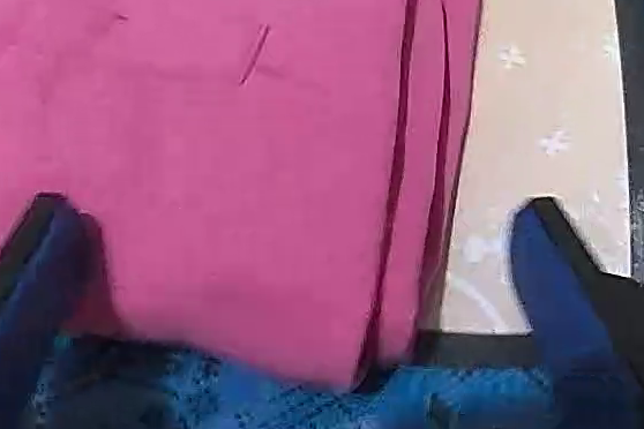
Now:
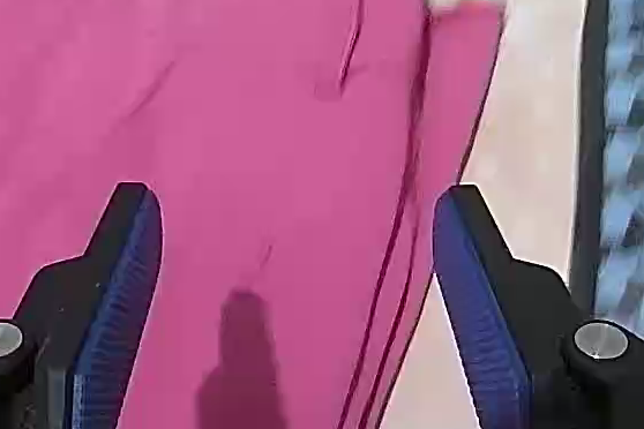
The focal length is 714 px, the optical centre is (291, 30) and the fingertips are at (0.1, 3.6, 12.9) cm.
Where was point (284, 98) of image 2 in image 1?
out of view
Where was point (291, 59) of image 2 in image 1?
out of view
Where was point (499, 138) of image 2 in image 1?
out of view
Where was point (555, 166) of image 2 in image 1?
out of view
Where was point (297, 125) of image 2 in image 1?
out of view
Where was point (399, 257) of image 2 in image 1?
[421, 23]
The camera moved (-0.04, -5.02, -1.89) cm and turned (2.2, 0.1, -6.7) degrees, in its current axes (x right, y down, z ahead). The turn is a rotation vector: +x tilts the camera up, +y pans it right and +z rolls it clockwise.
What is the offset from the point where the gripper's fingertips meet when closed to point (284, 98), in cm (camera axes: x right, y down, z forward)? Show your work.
In image 1: out of view, so can't triangulate
Depth by eye ≈ 20.5 cm
Right of the camera = (x − centre x) × depth ÷ focal length = (284 − 291) × 20.5 ÷ 714 = -0.2 cm
Down from the camera = (y − centre y) × depth ÷ focal length = (98 − 30) × 20.5 ÷ 714 = 2.0 cm
From the fingertips = (right, down, depth) − fingertips = (-0.2, 2.0, 20.5) − (0.1, 3.6, 12.9) = (-0.3, -1.6, 7.6) cm
Between the fingers? no
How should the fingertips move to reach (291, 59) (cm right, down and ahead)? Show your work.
In image 1: out of view, so can't triangulate
Depth by eye ≈ 21.2 cm
Right of the camera = (x − centre x) × depth ÷ focal length = (291 − 291) × 21.2 ÷ 714 = 0.0 cm
Down from the camera = (y − centre y) × depth ÷ focal length = (59 − 30) × 21.2 ÷ 714 = 0.9 cm
From the fingertips = (right, down, depth) − fingertips = (0.0, 0.9, 21.2) − (0.1, 3.6, 12.9) = (-0.1, -2.7, 8.3) cm
Between the fingers? no
